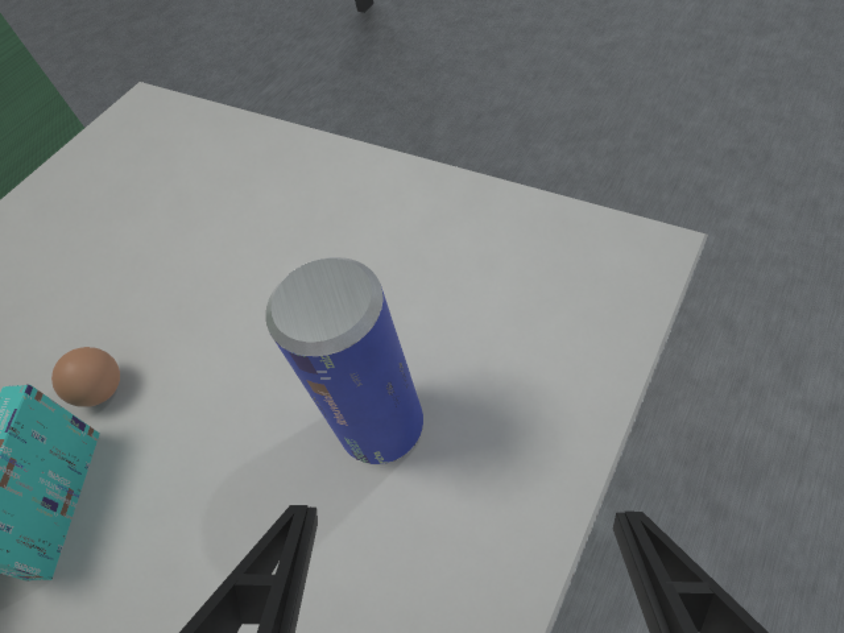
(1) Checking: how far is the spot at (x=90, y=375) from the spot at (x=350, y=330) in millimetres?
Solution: 228
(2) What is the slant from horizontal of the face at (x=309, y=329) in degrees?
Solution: 0
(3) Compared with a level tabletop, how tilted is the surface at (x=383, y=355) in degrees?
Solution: 90
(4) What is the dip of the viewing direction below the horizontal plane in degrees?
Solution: 55
